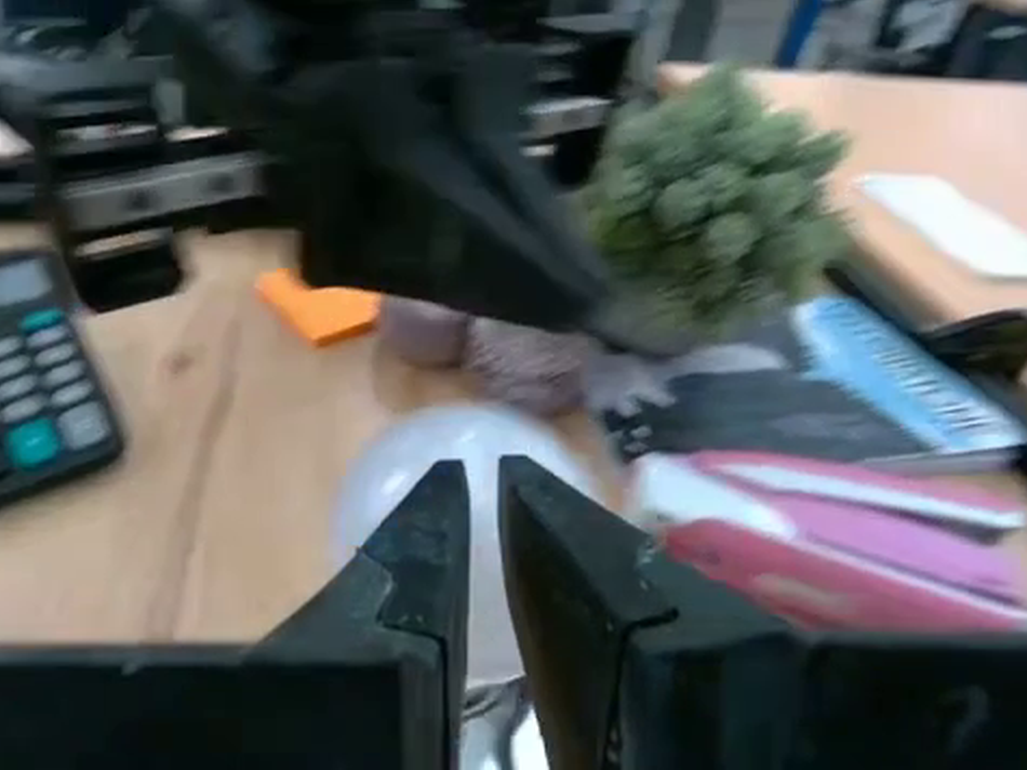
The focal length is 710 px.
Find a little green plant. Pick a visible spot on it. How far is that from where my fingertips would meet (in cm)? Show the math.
Where the fingertips would meet: pixel (483, 495), depth: about 10.9 cm
Little green plant: pixel (714, 221), depth: about 31.2 cm
Forward = object depth - fingertip depth = 31.2 - 10.9 = 20.3 cm
Right of the fingertips: about 12.3 cm
Down from the fingertips: about -8.7 cm
Straight-line distance = sqrt(forward^2 + right^2 + down^2) = sqrt(20.3^2 + 12.3^2 + (-8.7)^2) = 25.3 cm
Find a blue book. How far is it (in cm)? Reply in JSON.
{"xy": [820, 388], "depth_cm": 39.3}
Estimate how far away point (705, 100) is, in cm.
34.7
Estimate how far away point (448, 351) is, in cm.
38.6
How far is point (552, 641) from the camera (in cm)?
8.1
